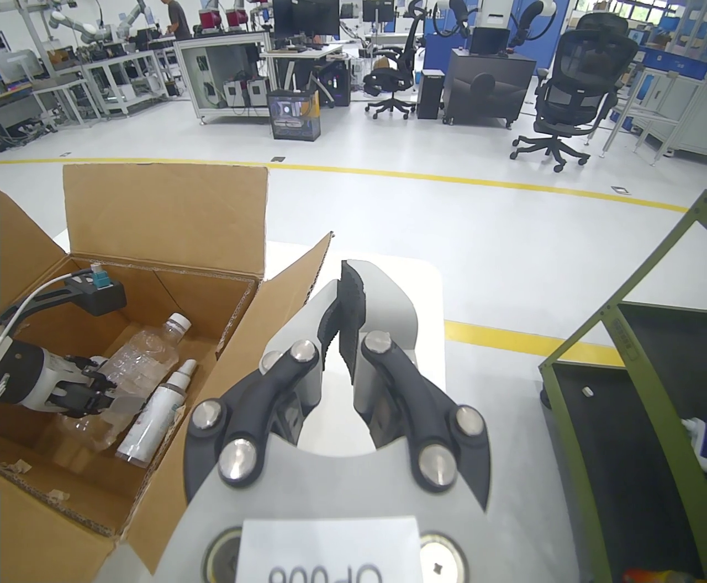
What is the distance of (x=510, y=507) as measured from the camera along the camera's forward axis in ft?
2.287

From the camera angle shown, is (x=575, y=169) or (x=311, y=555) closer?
(x=311, y=555)

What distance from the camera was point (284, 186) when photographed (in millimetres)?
2110

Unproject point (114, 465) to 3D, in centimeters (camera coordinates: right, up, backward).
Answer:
(-28.2, -22.9, -31.3)

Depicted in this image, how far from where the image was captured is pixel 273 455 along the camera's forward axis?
2.38 inches

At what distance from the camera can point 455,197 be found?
6.276 ft

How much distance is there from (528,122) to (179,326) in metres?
4.277

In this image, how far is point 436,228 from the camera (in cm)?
165.8

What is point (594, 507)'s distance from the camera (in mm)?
568

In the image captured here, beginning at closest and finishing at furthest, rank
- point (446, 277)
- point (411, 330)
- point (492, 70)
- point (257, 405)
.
point (257, 405), point (411, 330), point (446, 277), point (492, 70)

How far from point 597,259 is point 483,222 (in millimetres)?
665

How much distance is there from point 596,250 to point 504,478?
147.4 centimetres

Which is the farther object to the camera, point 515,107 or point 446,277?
point 515,107

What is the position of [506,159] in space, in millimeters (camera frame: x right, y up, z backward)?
(1546, 1146, -2347)

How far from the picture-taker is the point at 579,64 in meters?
1.610

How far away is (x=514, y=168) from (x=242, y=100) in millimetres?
3049

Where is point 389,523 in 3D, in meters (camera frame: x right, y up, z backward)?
(0.010, -0.046, -0.048)

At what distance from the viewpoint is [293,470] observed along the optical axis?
5.8 cm

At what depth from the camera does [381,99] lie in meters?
3.565

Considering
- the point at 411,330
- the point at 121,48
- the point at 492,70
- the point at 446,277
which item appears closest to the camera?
the point at 411,330

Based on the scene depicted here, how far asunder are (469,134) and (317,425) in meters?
3.420

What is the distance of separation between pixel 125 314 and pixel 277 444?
0.470 m

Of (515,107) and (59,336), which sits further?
(515,107)
